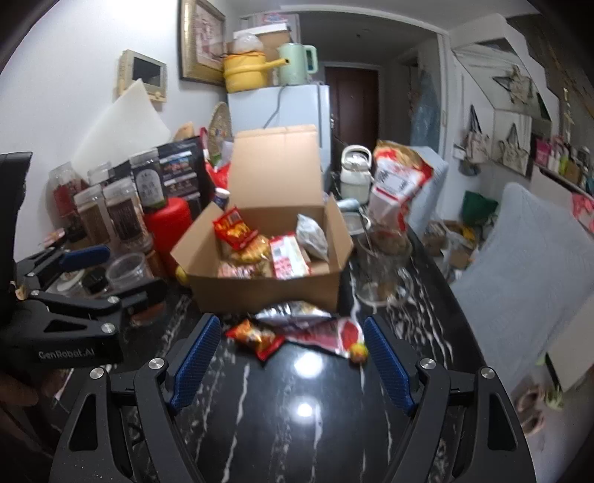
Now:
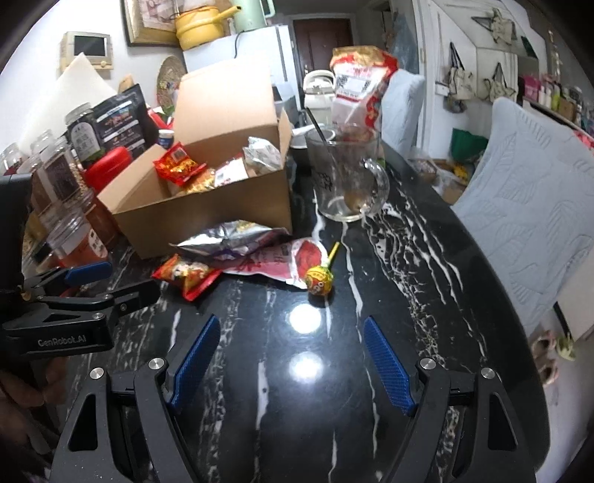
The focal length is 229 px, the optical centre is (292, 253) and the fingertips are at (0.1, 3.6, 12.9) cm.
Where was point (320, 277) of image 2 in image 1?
[360, 351]
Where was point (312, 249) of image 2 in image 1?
[352, 327]
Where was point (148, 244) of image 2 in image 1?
[214, 303]
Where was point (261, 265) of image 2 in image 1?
[316, 337]
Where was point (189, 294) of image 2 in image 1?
[262, 356]
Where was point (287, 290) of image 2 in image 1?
[334, 357]
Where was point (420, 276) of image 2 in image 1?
[424, 351]
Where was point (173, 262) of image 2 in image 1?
[246, 327]
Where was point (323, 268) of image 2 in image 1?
[361, 344]
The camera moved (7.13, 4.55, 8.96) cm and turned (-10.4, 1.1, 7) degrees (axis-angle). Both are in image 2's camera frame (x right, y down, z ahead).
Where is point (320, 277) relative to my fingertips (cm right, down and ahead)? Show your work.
In image 1: (360, 351)
Lens distortion: too large to triangulate
Depth ≈ 19.9 cm
Right of the camera = (x - centre x) * depth / focal length = (320 - 292) * 19.9 / 229 = 2.4 cm
Down from the camera = (y - centre y) * depth / focal length = (277 - 253) * 19.9 / 229 = 2.1 cm
From the fingertips = (right, down, depth) - fingertips = (2.4, 2.1, 19.9) - (0.1, 3.6, 12.9) = (2.3, -1.5, 7.0) cm
Would closing now pinch that exact spot? no
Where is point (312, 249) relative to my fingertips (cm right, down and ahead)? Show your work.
In image 1: (352, 327)
Lens distortion: too large to triangulate
Depth ≈ 25.3 cm
Right of the camera = (x - centre x) * depth / focal length = (312 - 292) * 25.3 / 229 = 2.2 cm
Down from the camera = (y - centre y) * depth / focal length = (249 - 253) * 25.3 / 229 = -0.4 cm
From the fingertips = (right, down, depth) - fingertips = (2.2, -0.4, 25.3) - (0.1, 3.6, 12.9) = (2.1, -4.0, 12.4) cm
Would closing now pinch that exact spot? no
